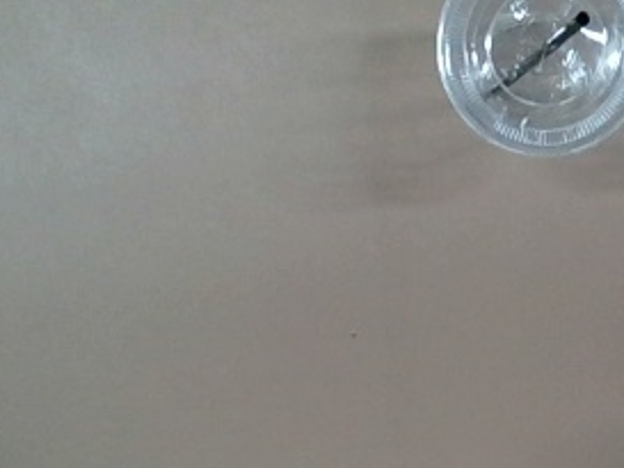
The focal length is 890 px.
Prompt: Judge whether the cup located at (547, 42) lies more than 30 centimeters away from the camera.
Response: Yes.

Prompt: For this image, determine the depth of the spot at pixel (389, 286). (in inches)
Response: ~22.2 inches.

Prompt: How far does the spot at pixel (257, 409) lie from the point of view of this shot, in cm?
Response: ~58.8 centimeters.

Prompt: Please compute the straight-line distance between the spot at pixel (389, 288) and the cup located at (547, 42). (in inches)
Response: ~8.3 inches.

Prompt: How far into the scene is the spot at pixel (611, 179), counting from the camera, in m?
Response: ~0.532 meters.

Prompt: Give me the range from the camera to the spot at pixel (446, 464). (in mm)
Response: ~568 millimeters.

